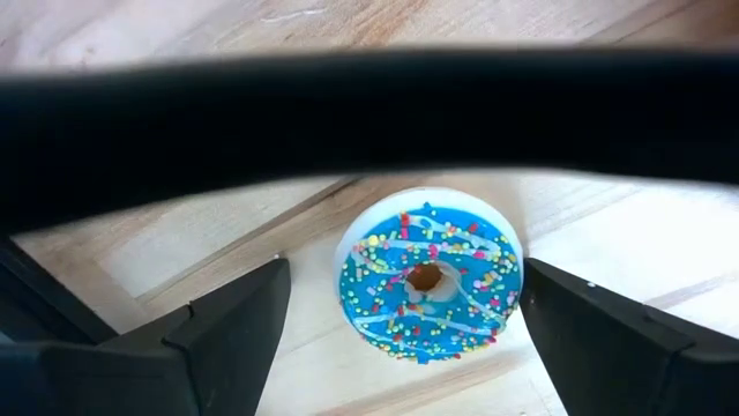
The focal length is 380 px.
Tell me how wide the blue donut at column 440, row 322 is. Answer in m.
0.048 m.
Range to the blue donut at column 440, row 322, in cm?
10.4 cm.
